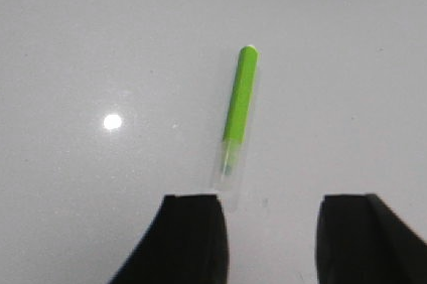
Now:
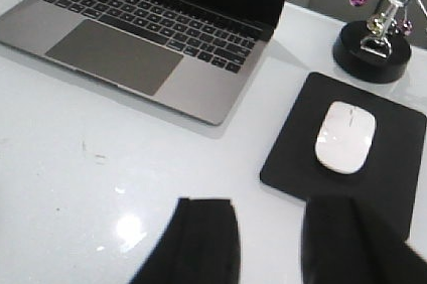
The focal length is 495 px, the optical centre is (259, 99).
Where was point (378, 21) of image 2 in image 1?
out of view
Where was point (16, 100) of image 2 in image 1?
out of view
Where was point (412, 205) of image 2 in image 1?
out of view
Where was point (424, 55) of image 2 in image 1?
out of view
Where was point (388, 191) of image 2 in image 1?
out of view
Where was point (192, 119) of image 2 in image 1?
out of view
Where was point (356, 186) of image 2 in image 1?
out of view
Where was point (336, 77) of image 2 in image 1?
out of view
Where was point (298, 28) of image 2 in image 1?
out of view
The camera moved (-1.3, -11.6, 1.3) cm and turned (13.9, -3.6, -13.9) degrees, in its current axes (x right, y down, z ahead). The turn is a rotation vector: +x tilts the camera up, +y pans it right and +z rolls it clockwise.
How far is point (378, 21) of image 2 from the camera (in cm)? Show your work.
Same point in image 1: out of view, so can't triangulate
Depth by eye ≈ 66.0 cm
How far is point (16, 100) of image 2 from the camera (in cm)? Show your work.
Same point in image 1: out of view, so can't triangulate
Depth by eye ≈ 52.7 cm
